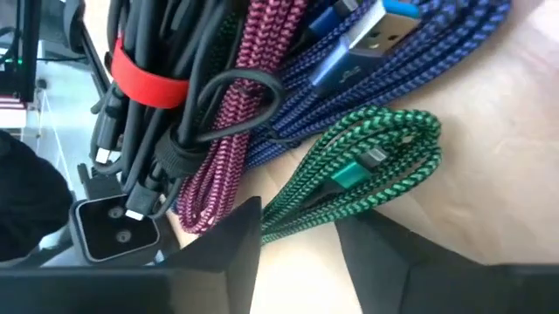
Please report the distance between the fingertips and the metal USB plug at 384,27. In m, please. 0.066 meters
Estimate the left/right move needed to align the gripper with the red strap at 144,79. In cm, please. 5.2 centimeters left
